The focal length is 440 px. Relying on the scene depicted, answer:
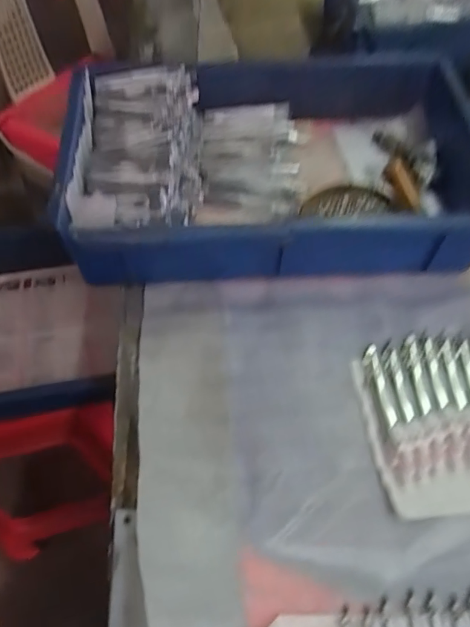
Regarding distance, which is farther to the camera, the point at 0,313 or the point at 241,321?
the point at 0,313

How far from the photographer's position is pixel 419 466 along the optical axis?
342mm

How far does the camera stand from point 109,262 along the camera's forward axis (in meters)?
0.435

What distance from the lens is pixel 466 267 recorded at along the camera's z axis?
1.631 ft

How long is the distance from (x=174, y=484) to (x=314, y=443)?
0.402 ft

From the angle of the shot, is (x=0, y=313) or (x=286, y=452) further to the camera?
(x=0, y=313)

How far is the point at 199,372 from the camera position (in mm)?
399

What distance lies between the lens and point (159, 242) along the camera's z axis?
1.358 ft

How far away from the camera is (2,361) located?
619 mm

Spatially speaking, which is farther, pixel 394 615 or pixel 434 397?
pixel 434 397

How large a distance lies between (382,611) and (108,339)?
19.38 inches

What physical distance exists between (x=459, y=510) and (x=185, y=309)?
0.298m

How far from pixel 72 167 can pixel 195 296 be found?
169 millimetres

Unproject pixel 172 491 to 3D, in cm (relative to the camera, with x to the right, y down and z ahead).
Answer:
(-4.8, 13.7, 31.4)

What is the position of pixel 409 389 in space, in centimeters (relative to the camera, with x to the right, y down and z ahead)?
(15.2, 7.1, 39.2)

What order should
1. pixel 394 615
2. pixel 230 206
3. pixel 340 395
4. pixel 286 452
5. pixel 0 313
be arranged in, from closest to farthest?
pixel 394 615, pixel 286 452, pixel 340 395, pixel 230 206, pixel 0 313

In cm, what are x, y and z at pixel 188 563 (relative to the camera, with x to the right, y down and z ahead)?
(-3.2, 17.2, 27.0)

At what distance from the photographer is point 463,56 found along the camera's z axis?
0.681 m

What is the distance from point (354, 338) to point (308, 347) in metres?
0.046

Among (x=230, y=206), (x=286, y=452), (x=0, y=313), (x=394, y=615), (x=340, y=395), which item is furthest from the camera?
(x=0, y=313)

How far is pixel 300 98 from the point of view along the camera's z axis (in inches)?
25.59

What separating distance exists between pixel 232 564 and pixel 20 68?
1.379 meters

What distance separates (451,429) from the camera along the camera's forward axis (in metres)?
0.361
